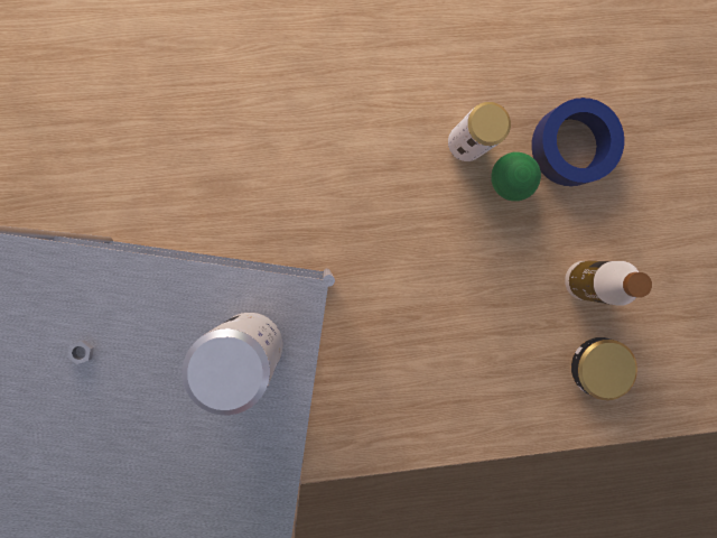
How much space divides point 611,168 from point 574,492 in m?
1.032

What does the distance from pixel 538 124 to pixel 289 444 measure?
0.593 m

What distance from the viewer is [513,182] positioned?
85.3 centimetres

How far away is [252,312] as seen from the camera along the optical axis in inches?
21.02

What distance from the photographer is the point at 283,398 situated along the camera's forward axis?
536 mm

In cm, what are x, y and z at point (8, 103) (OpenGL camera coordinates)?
(-46.0, 21.7, -87.9)

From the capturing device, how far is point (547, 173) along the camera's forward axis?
2.958 feet

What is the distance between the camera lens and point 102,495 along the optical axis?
53.0 centimetres

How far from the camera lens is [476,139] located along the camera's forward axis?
78.0 centimetres

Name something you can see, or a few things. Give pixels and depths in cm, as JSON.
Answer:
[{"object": "ball", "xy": [515, 176], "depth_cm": 85.0}, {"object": "can", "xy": [480, 131], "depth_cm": 77.7}]

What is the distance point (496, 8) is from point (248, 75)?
359mm

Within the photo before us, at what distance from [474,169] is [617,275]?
0.248 m

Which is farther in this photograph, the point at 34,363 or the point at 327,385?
the point at 327,385

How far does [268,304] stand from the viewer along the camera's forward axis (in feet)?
1.754

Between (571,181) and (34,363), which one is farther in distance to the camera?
(571,181)

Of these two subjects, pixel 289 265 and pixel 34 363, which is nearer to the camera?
pixel 34 363

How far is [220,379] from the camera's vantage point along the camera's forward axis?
0.400 meters

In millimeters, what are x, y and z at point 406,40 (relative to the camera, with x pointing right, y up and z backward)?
(66, 316, -905)
